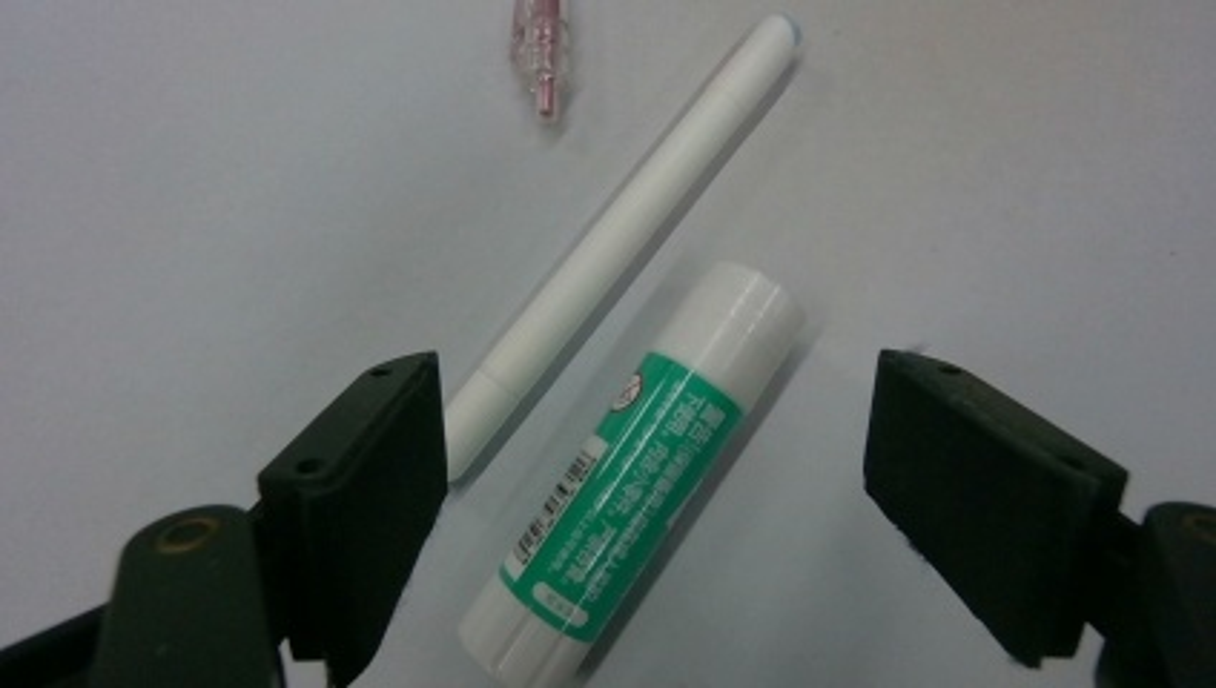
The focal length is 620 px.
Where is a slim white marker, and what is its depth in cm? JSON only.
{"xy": [534, 339], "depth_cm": 14.7}
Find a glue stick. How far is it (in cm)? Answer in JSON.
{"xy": [543, 609], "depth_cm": 11.9}
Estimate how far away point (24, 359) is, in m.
0.165
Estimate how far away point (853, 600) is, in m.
0.137
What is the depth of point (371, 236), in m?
0.166
